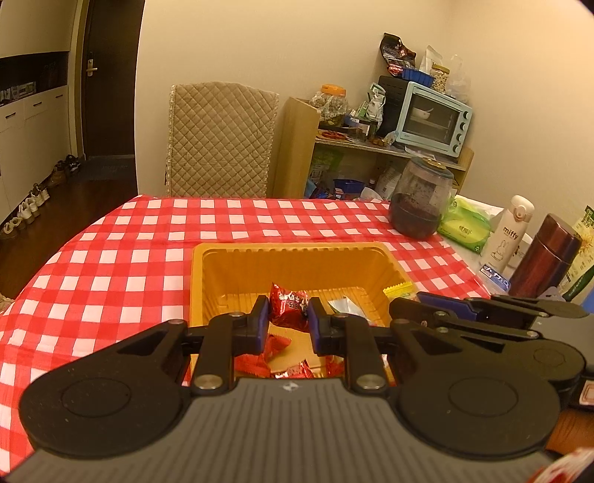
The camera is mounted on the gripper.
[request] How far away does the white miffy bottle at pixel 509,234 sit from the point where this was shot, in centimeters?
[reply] 45.0 centimeters
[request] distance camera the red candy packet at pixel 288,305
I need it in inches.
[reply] 5.5 inches
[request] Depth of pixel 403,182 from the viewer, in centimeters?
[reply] 54.1 centimeters
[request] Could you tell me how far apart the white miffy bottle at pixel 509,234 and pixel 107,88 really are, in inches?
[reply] 125.6 inches
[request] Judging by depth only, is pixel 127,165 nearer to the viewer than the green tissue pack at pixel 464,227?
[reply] nope
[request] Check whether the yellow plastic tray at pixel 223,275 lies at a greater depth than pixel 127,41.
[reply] nope
